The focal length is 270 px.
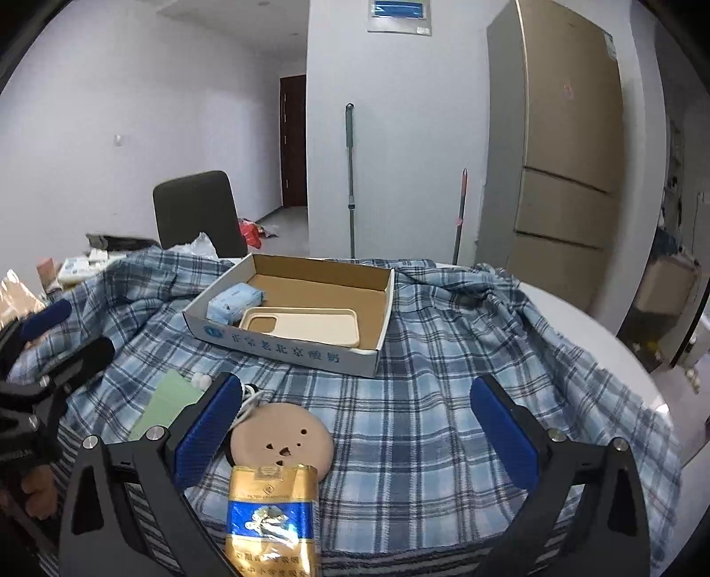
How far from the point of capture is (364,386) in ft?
0.865

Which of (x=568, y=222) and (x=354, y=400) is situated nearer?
(x=354, y=400)

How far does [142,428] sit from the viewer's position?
0.578 ft

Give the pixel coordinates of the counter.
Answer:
(590,328)

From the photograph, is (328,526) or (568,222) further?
(568,222)

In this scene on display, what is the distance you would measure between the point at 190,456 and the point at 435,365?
0.883 feet

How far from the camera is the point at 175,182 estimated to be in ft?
2.809

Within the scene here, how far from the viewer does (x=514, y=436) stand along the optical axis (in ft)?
0.220

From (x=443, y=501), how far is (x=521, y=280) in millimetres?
1039

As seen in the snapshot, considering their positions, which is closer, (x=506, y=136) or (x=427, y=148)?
(x=506, y=136)

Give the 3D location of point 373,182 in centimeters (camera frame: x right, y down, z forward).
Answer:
(10.5, -59.0, 132.7)

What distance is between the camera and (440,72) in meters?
0.969

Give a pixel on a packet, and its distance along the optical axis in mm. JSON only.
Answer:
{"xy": [270, 515], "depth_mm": 116}

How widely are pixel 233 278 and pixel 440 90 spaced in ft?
4.376

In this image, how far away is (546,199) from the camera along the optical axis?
0.779 metres

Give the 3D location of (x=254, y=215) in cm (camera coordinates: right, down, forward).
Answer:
(-129.0, -105.9, 329.8)

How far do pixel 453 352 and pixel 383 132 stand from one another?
1255mm

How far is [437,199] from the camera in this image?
131.8 centimetres

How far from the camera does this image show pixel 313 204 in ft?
4.678
